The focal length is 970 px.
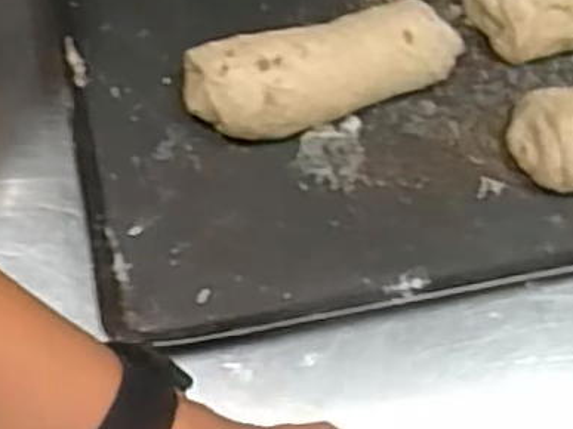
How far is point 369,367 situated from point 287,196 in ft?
0.313

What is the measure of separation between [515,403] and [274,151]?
0.565 feet

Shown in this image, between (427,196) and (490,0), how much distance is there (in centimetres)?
11.9

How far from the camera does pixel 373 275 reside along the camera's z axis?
1.588 feet

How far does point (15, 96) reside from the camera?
0.503 meters

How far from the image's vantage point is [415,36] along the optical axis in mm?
513

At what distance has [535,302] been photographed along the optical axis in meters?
0.493

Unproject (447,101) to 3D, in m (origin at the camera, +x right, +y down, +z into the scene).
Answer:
(0.088, -0.062, 0.532)

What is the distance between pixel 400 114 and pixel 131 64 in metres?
0.148

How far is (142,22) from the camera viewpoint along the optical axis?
1.748 feet

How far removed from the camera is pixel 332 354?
18.52 inches

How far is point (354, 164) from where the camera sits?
51.1 centimetres

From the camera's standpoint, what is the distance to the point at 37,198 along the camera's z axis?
1.586 feet

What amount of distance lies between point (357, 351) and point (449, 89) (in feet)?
0.516

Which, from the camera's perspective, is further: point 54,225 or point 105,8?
point 105,8

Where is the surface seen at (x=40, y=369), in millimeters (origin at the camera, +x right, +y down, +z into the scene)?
(-70, 44, 277)

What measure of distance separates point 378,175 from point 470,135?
0.185ft

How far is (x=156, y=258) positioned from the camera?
0.478 metres

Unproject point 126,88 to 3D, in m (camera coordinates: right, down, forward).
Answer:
(-0.086, -0.068, 0.514)
